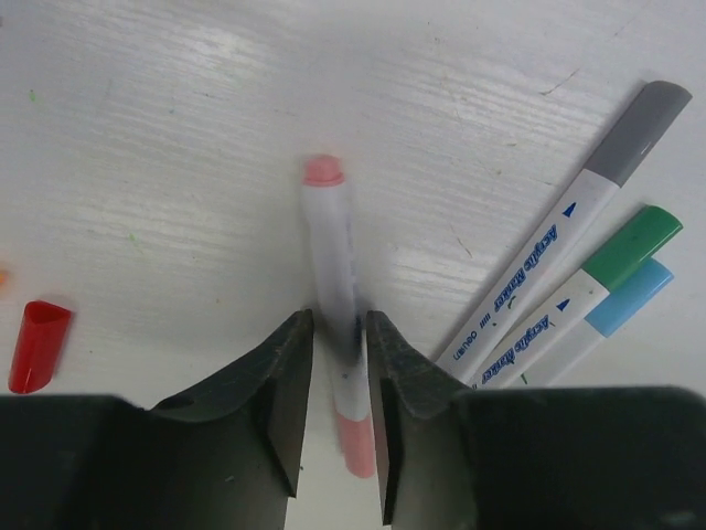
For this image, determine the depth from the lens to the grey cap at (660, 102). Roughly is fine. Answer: Roughly 124 mm.
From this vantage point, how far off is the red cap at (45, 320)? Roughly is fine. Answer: It's 138 mm away.
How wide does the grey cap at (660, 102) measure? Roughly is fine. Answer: Probably around 13 mm.
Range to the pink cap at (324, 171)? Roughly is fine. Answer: Roughly 129 mm.
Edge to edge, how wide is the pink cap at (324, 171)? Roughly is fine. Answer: 11 mm
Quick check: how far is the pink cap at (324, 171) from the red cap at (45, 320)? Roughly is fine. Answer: Around 103 mm.
